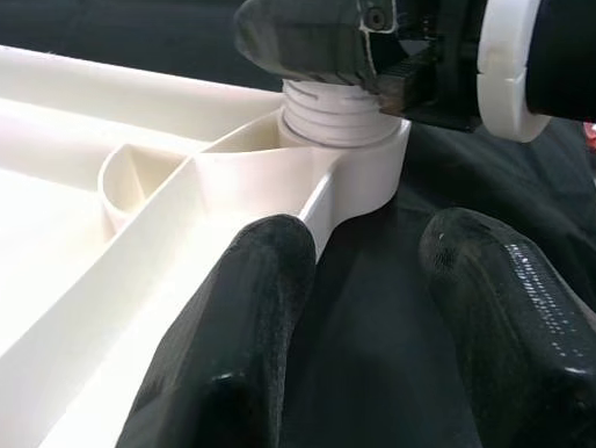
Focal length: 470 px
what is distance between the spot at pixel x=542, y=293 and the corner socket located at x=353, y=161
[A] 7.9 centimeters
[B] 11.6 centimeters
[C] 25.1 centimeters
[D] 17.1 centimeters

[B] 11.6 centimeters

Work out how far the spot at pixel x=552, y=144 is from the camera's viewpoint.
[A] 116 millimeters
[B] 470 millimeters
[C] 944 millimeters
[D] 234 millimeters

[D] 234 millimeters

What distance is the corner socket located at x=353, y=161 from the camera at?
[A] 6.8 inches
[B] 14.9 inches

[A] 6.8 inches

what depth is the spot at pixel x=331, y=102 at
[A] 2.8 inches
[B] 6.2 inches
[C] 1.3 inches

[B] 6.2 inches

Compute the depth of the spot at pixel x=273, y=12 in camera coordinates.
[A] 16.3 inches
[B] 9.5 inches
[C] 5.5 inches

[C] 5.5 inches

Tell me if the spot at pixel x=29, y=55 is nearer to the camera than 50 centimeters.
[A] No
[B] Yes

[B] Yes

